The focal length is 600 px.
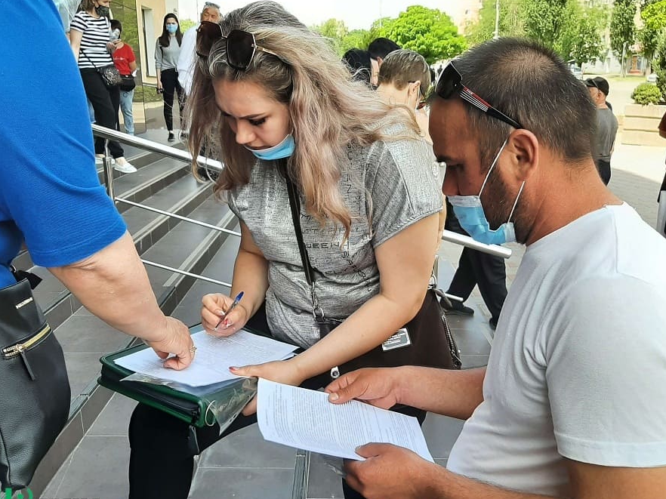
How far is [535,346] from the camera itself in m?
1.06

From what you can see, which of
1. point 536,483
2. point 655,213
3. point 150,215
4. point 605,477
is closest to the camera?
point 605,477

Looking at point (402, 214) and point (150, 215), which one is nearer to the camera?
point (402, 214)

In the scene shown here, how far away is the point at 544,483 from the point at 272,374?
2.29 feet

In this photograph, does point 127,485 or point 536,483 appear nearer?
point 536,483

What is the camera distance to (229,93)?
1.61 m

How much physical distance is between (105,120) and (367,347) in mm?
5812

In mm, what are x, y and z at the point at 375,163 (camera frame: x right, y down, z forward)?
(114, -232, 1617)

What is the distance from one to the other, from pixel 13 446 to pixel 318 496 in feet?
5.62

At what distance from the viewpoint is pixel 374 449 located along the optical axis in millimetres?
1277

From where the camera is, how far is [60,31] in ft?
3.23

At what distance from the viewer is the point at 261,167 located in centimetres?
177

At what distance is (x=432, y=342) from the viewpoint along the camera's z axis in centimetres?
178

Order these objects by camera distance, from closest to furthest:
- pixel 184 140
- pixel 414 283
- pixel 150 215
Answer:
pixel 414 283 → pixel 184 140 → pixel 150 215

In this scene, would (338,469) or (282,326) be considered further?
(282,326)

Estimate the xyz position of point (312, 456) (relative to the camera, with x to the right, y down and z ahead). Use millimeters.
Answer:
(-99, 980, 2853)

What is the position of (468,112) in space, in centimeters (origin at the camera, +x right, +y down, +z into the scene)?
(27, -27, 119)

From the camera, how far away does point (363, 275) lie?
1714 mm

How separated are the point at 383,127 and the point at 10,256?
99 cm

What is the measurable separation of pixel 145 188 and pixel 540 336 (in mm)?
5851

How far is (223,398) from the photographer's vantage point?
140cm

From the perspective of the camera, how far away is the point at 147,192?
21.2 ft

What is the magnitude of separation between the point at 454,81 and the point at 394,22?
59.8 m
